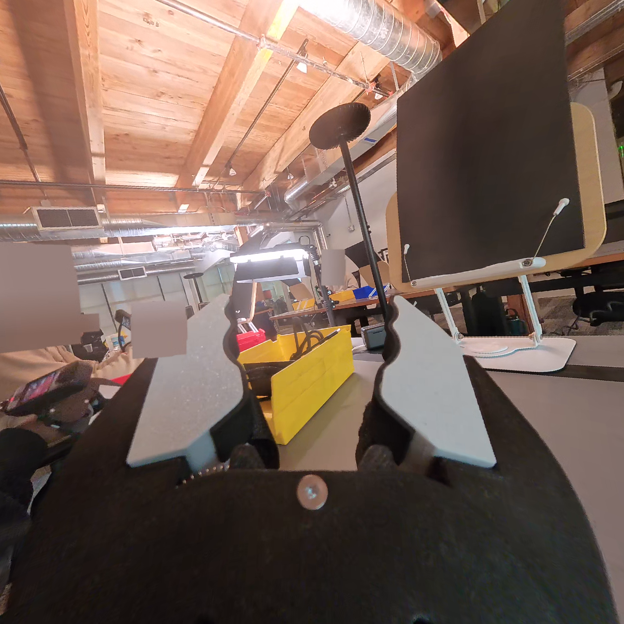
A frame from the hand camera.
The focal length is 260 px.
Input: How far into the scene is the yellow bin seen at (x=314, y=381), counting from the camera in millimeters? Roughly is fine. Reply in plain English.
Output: About 431 millimetres from the camera.
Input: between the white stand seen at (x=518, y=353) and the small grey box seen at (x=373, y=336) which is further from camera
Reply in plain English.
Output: The small grey box is farther.
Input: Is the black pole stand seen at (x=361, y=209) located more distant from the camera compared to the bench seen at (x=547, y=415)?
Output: yes
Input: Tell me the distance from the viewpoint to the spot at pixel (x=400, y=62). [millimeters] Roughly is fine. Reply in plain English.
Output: Maybe 2289 millimetres.
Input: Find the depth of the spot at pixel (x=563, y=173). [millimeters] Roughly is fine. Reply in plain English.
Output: I'd estimate 366 millimetres.
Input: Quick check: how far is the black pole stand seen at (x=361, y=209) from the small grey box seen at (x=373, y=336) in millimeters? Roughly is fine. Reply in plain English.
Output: That's roughly 1263 millimetres.
